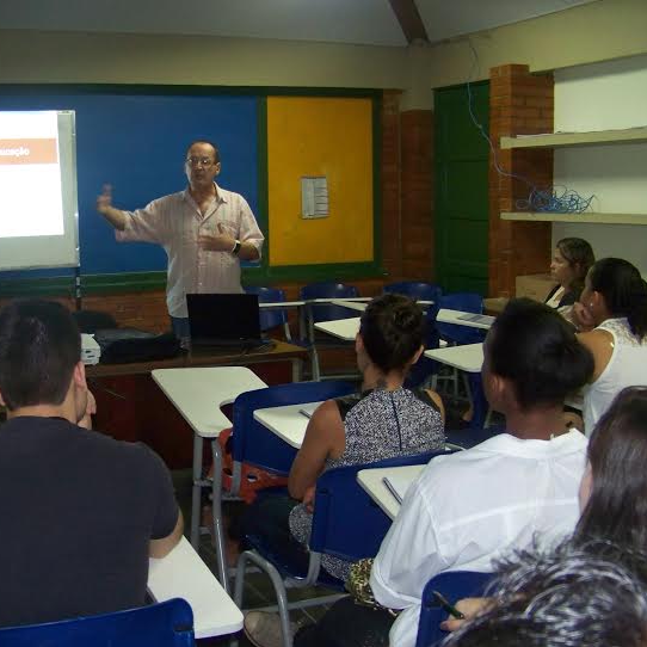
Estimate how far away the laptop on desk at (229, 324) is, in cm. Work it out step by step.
Edges: (187, 320), (260, 320)
Real span ~ 35.7 cm
Span in the image = 260 - 187 = 73 px
Focal length ~ 1000 px
Distance = focal length * real span / span in the image = 1000 * 35.7 / 73 = 489.0 cm
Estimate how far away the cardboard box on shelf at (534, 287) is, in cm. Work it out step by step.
Edges: (514, 285), (554, 285)
Real span ~ 26.7 cm
Span in the image = 554 - 514 = 40 px
Distance = focal length * real span / span in the image = 1000 * 26.7 / 40 = 667.5 cm
